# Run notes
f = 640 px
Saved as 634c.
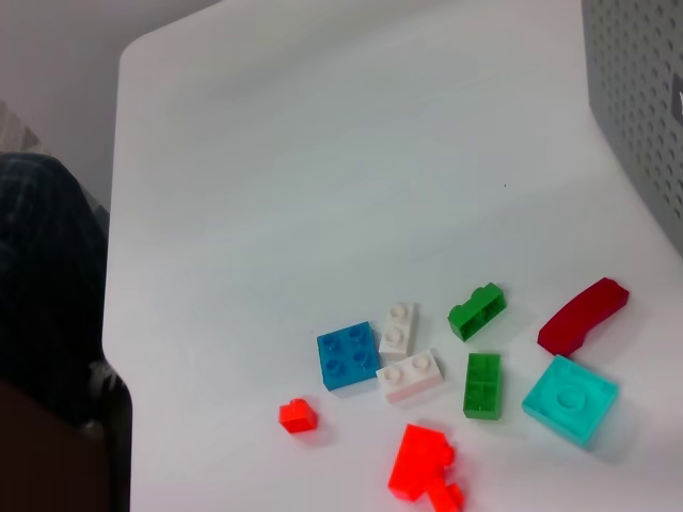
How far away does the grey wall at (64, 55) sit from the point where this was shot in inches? Approximately 28.0 inches
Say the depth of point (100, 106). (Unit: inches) Approximately 30.2 inches
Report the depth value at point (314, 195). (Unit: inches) Approximately 17.8 inches
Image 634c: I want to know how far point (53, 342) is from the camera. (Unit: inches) Approximately 45.1 inches
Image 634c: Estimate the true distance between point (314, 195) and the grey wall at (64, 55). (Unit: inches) Approximately 16.7 inches
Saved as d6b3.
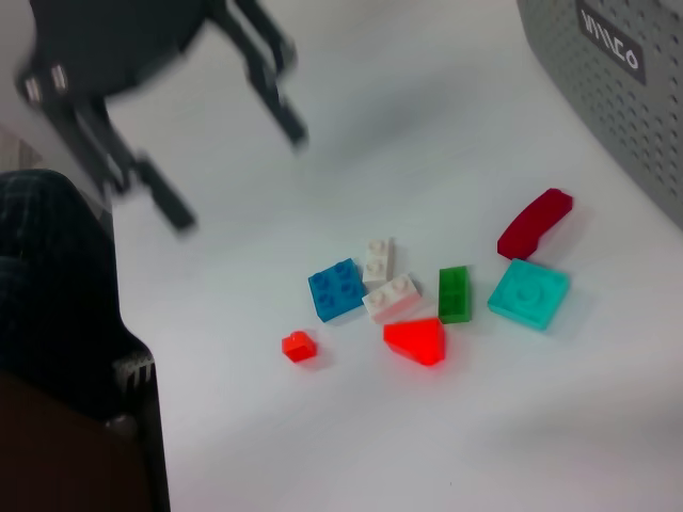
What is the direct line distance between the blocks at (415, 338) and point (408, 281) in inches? Approximately 1.7 inches
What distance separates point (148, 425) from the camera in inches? Approximately 49.9 inches
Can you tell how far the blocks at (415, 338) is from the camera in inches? Approximately 13.8 inches
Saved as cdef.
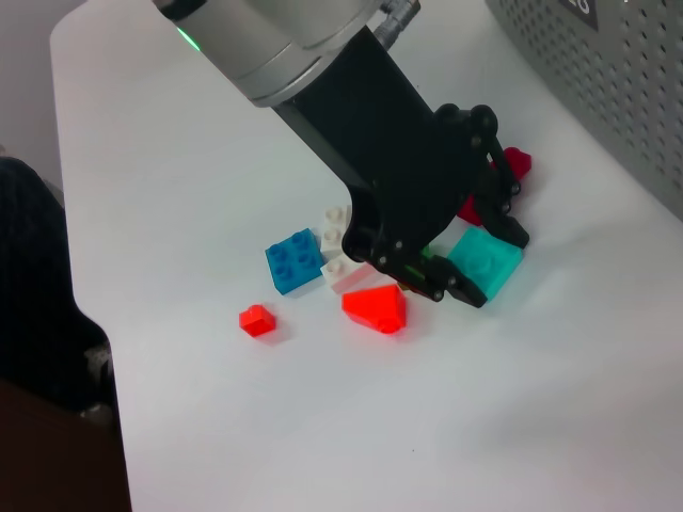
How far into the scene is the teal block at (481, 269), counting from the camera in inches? Approximately 13.0 inches
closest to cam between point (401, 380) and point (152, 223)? Point (401, 380)
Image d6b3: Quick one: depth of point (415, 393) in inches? Approximately 13.8 inches
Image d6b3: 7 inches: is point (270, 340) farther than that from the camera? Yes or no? Yes
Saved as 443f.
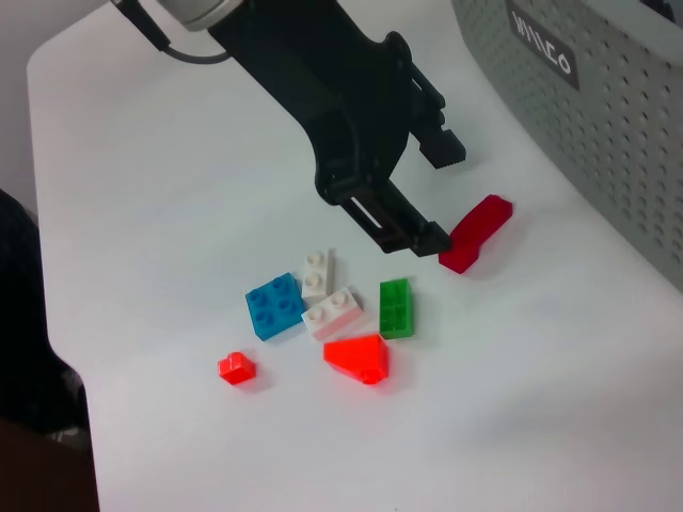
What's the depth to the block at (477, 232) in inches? Approximately 13.8 inches
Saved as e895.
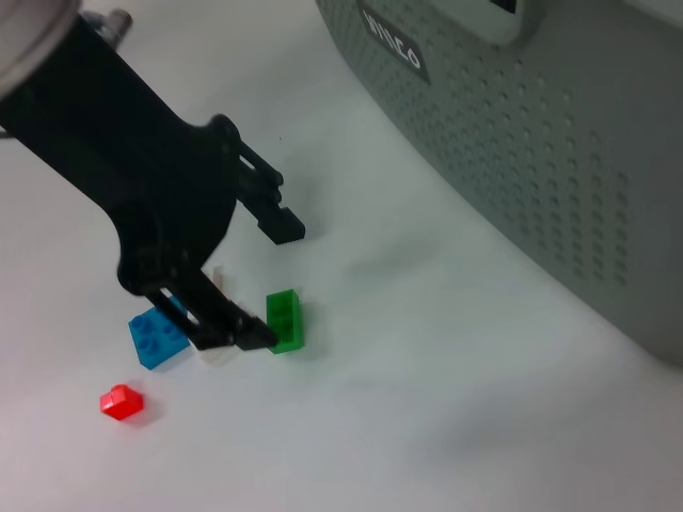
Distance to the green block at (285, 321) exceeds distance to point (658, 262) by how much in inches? Approximately 5.1 inches
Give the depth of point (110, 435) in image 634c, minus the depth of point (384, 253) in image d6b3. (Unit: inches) 32.2 inches
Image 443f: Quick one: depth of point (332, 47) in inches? Approximately 9.7 inches
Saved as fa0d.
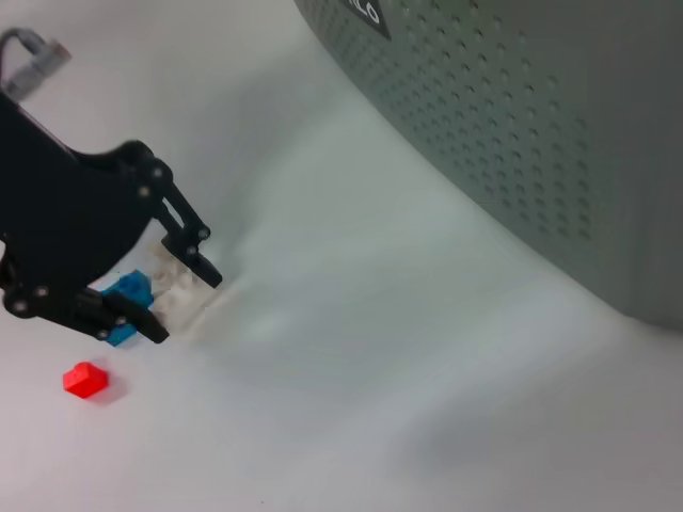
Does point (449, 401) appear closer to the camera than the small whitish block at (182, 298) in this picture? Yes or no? Yes
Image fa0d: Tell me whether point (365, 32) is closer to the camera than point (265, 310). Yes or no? Yes
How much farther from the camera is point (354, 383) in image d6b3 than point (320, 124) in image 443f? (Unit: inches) 4.3 inches
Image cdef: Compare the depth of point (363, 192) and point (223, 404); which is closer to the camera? Point (363, 192)
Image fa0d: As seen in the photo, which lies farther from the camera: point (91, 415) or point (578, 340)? Point (91, 415)
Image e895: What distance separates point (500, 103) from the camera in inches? Approximately 8.7 inches
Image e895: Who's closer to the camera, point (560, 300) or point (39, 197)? Point (560, 300)
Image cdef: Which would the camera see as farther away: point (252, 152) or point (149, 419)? Point (252, 152)
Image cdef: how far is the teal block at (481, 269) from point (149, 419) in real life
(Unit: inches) Approximately 8.4 inches
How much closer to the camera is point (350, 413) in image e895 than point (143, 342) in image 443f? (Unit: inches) 4.3 inches
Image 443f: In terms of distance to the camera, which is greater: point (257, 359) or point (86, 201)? Point (86, 201)
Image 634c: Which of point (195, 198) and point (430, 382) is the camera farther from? Point (195, 198)
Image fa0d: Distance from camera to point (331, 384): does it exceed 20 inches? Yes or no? No
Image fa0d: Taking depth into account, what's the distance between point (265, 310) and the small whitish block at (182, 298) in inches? Approximately 1.8 inches
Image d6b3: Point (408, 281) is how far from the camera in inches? Approximately 15.0 inches
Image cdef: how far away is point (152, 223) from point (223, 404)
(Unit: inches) Approximately 6.5 inches
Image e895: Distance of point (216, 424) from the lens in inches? Approximately 13.0 inches
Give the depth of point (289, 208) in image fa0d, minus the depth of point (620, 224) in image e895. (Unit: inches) 5.9 inches
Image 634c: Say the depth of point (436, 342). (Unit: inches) Approximately 13.8 inches
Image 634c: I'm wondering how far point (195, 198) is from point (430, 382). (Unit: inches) Approximately 9.9 inches
